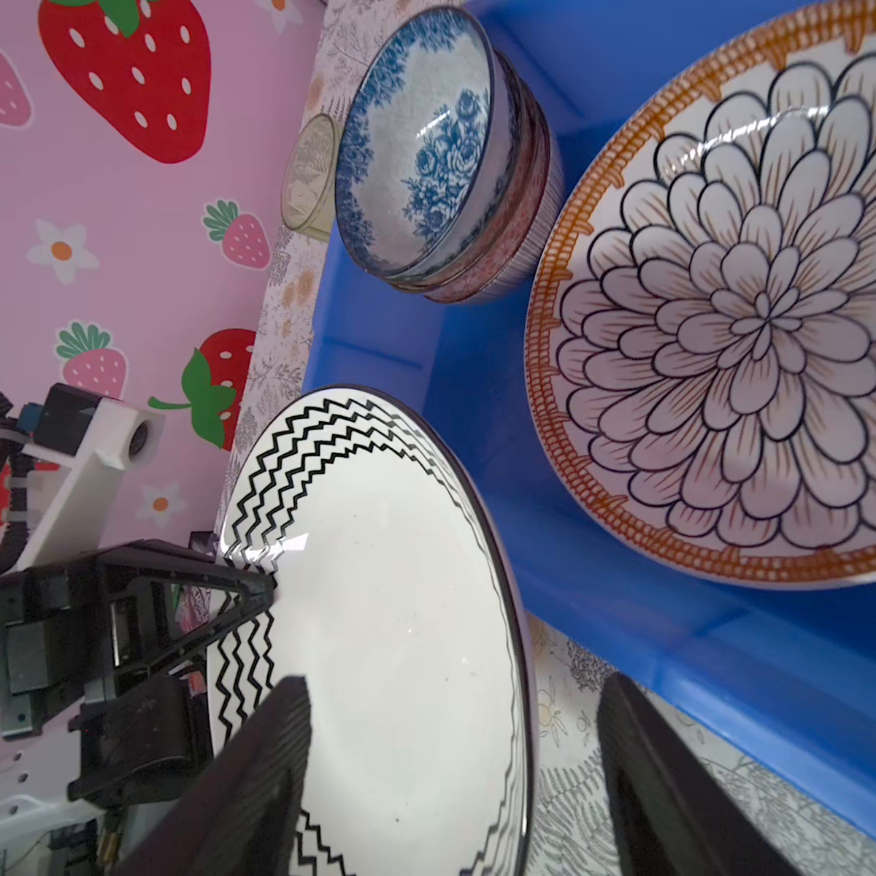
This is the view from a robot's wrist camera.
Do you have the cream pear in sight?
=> no
